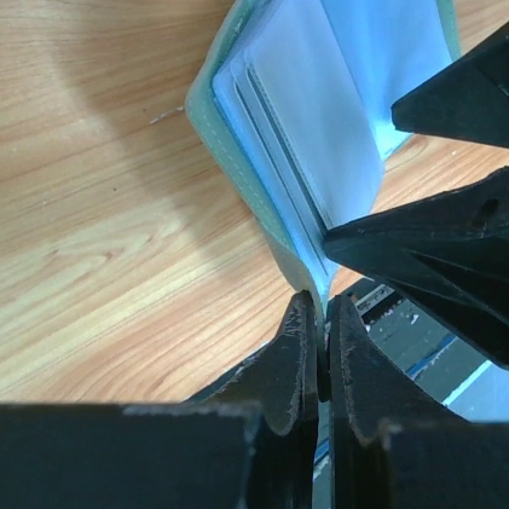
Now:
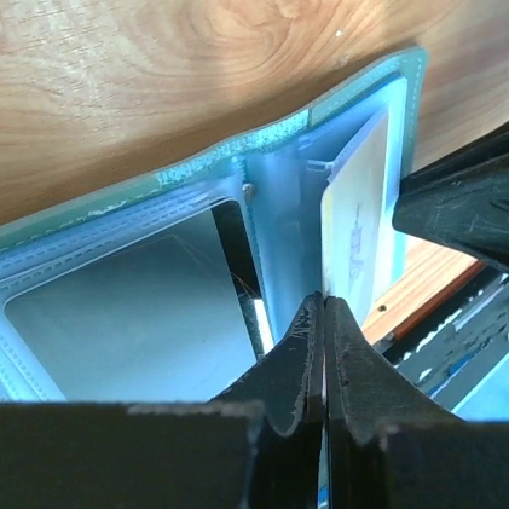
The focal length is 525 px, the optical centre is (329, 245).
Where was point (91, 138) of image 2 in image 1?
[148, 9]
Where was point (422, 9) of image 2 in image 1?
out of view
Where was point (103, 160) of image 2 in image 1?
[157, 28]
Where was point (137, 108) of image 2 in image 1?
out of view
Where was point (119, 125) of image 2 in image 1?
[167, 2]
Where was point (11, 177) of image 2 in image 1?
[97, 31]
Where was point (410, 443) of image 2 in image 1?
on the gripper
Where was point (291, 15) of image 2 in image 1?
out of view
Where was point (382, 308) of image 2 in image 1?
hidden
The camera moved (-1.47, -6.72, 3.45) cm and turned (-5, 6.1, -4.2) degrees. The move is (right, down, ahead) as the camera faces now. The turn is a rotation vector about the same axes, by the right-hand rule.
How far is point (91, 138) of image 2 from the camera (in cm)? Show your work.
In image 1: (148, 9)
Lens distortion: small
With the camera's turn undone = (148, 9) rotated by (5, -6.1, 4.2) degrees = (94, -77)
Shift in y = -77 - 138 = -215 px
Pixels from centre = -77 - 245 = -322 px
Depth = (focal length * move down - pixels from centre * move ahead) / shift = (525 * (-6.72) - (-322) * 3.45) / (-215) = (-3528 - (-1110.9)) / (-215) = -2417.1 / (-215) = 11.2 cm
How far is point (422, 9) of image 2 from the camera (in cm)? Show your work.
In image 1: out of view, so can't triangulate
Estimated depth ~ 16.6 cm
